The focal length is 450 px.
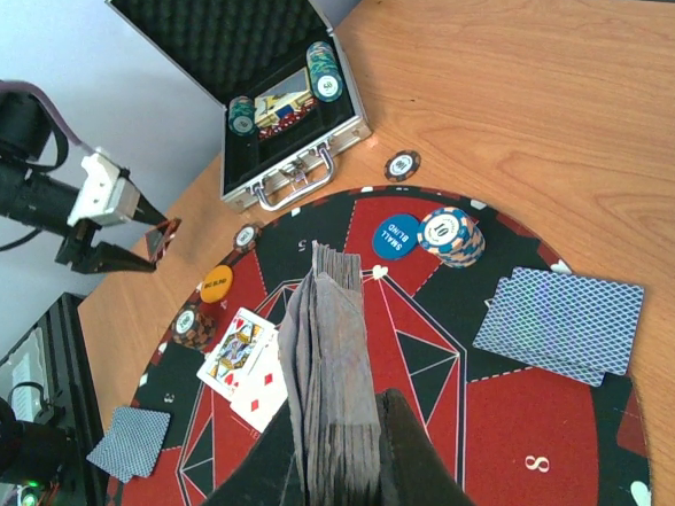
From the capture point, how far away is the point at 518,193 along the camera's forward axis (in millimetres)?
382

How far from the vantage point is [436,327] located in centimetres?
35.9

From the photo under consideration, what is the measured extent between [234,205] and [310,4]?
292 millimetres

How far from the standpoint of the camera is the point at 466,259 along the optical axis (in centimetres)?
36.2

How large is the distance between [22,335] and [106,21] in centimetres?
52.3

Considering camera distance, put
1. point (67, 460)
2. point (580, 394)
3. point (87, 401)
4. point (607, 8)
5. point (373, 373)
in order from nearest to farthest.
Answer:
point (580, 394) → point (373, 373) → point (607, 8) → point (67, 460) → point (87, 401)

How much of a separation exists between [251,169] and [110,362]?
12.23 inches

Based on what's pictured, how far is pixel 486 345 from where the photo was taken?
0.323 meters

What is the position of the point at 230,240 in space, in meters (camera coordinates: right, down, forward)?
(-0.136, -0.016, 0.572)

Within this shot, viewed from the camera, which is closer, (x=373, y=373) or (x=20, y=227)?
(x=373, y=373)

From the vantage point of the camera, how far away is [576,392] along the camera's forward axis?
0.930ft

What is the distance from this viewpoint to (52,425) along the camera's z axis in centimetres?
55.9

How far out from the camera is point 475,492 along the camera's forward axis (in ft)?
0.938

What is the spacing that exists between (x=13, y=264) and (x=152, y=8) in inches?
17.26

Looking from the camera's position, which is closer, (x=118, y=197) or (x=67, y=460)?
(x=118, y=197)

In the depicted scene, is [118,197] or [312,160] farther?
[312,160]

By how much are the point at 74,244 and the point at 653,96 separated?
0.560 meters

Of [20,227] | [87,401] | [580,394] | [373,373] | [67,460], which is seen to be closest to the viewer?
[580,394]

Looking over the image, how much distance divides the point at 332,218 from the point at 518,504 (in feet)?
1.020

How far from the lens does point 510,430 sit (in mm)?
293

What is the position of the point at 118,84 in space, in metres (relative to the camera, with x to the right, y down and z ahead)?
(-0.314, -0.243, 0.643)

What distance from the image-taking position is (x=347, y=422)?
0.077 metres

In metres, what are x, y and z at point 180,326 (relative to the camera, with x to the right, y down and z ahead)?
(-0.169, 0.079, 0.485)
